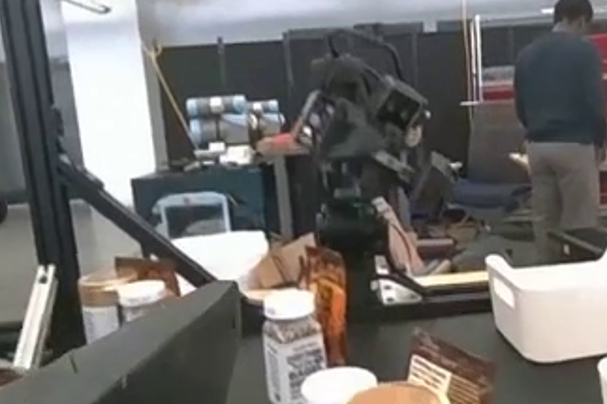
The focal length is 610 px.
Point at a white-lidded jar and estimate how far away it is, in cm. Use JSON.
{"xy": [294, 341], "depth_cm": 52.0}
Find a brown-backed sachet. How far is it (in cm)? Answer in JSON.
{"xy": [451, 371], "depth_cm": 36.9}
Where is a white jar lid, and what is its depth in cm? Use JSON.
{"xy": [140, 294], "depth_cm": 59.3}
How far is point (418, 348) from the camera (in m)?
0.398
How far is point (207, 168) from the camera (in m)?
2.896
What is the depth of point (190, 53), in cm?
482.6
